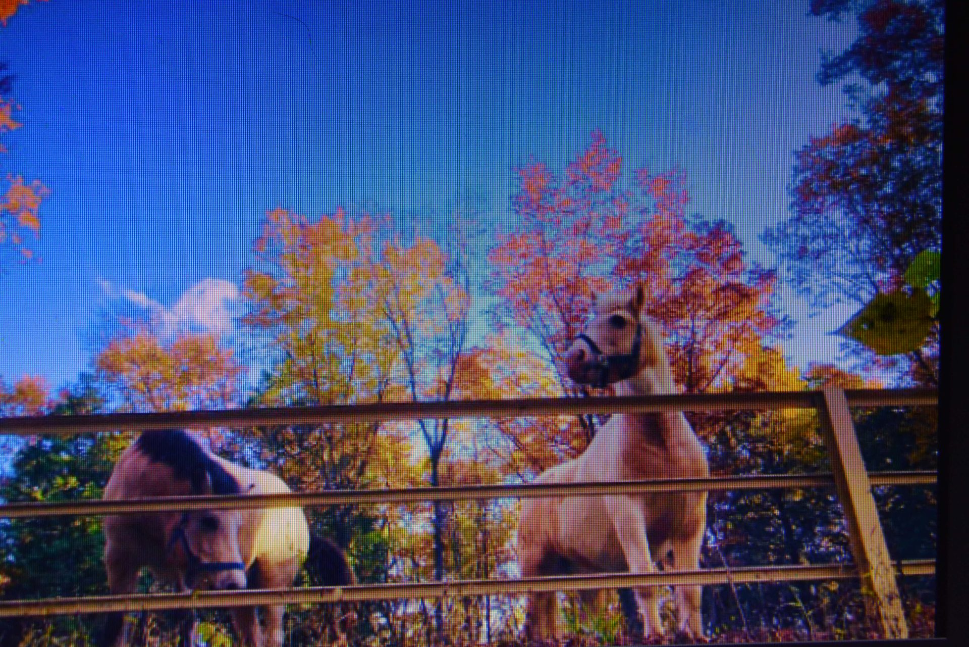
[request] What's the depth of the wooden fence post at <860, 511> in this frame?
[reply] Roughly 416 cm
[request] What's the depth of the point at <514, 465> in this frame?
[reply] Roughly 558 cm
[request] What's the depth of the point at <740, 340> in this frame?
[reply] Roughly 584 cm
[request] What's the depth of the point at <537, 307> in this frame?
[reply] Roughly 586 cm
[request] What's the depth of the point at <814, 255> in this frame?
[reply] Roughly 570 cm
[request] Please estimate how far the point at <740, 340> lies from the wooden fence post at <860, 511>.
[reply] Roughly 184 cm
